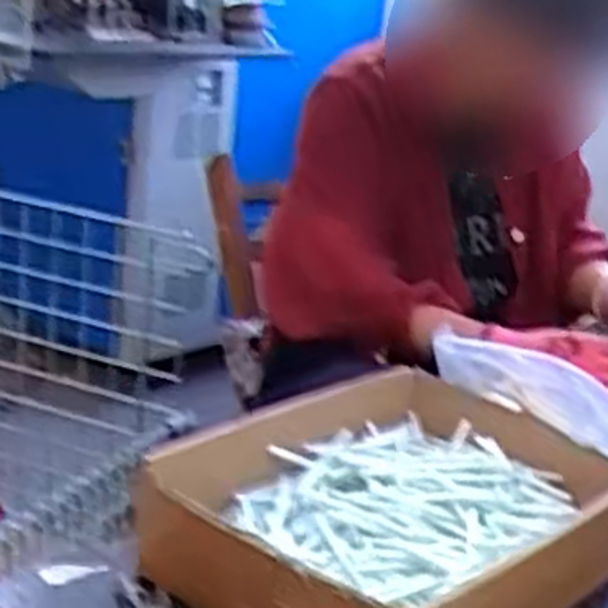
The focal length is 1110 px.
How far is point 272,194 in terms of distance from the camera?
5.341ft

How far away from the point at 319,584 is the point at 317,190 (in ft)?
2.821

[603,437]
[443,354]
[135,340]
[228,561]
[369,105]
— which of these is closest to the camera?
[228,561]

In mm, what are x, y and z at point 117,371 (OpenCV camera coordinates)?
(-266, 96, 1600)

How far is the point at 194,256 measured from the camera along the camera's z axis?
1.507 m

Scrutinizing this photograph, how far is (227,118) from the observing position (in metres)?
2.467

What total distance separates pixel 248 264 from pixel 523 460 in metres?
0.805

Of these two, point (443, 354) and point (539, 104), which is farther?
point (539, 104)

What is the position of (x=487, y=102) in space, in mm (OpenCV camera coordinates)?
(198, -218, 1190)

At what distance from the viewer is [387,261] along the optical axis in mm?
1439

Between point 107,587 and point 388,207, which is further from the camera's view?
point 388,207

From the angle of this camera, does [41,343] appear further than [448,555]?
Yes

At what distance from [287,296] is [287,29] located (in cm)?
101.6

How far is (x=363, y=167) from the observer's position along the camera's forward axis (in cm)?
137.2

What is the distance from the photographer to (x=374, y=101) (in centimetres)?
127.2

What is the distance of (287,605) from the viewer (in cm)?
68.7

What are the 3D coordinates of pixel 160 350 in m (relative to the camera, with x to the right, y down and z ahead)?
(-0.201, 0.065, 1.578)

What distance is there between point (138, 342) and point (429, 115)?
577 mm

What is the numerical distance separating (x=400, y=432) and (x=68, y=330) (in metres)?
0.806

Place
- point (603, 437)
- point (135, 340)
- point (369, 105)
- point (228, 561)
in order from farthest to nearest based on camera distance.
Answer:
point (135, 340) > point (369, 105) > point (603, 437) > point (228, 561)

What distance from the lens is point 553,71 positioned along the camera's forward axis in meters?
1.135

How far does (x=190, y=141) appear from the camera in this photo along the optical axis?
2.488m

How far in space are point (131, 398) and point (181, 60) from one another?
0.875 metres
